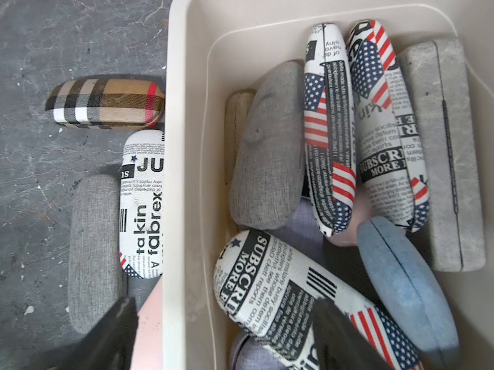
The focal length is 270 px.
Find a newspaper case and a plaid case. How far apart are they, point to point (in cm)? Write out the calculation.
Newspaper case: at (145, 206), depth ≈ 30.5 cm
Plaid case: at (106, 103), depth ≈ 34.2 cm
Offset in the image plane ≈ 12.9 cm
Depth offset = 34.2 - 30.5 = 3.7 cm
Total distance = sqrt(offset in the image plane^2 + depth offset^2) = sqrt(12.9^2 + 3.7^2) = 13.4 cm
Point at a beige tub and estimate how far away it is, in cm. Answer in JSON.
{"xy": [180, 121], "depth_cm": 16.9}
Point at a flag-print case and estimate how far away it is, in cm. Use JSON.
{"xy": [328, 130], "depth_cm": 20.4}
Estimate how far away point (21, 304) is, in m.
0.33
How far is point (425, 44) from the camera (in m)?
0.20
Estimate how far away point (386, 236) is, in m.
0.17
